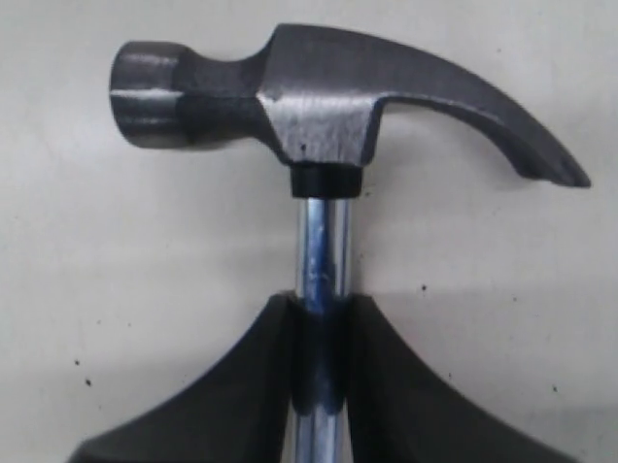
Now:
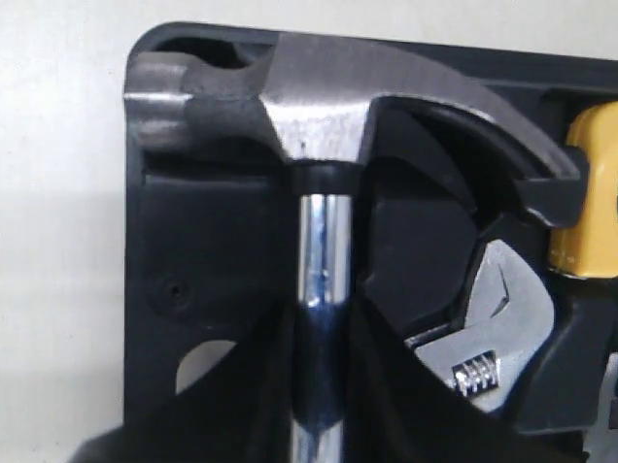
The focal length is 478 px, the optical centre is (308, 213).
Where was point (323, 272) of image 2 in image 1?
moved
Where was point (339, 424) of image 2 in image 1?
moved
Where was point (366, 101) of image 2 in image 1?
moved
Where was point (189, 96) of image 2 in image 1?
moved
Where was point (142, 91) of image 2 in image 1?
moved
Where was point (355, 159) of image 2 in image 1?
moved
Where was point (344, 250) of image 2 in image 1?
moved
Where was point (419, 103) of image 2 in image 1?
moved
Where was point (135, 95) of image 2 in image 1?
moved
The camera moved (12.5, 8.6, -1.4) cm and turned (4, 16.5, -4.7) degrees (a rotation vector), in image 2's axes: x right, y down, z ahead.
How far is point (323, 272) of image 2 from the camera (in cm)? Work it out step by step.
Match in image 1: it moved, so can't triangulate
Depth by eye ≈ 10.9 cm
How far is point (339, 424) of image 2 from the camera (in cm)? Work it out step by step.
Match in image 1: it moved, so can't triangulate
Depth by eye ≈ 11.1 cm
